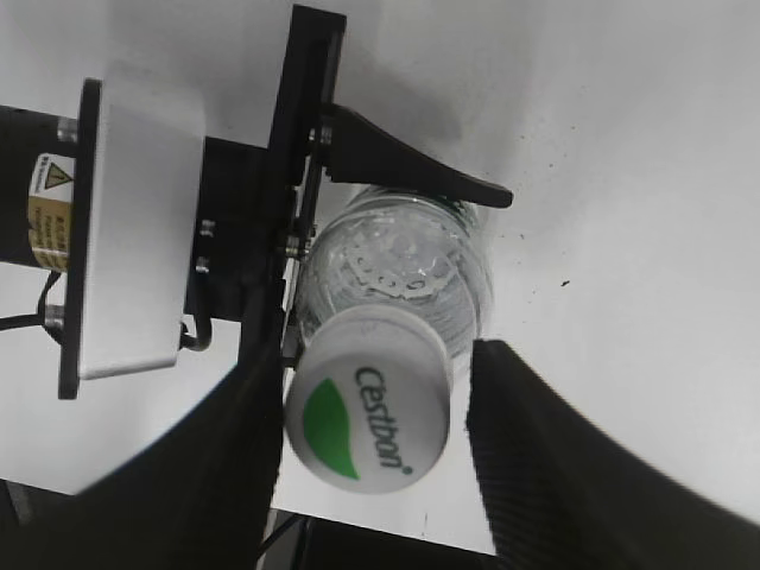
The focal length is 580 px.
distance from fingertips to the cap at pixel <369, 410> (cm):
1.3
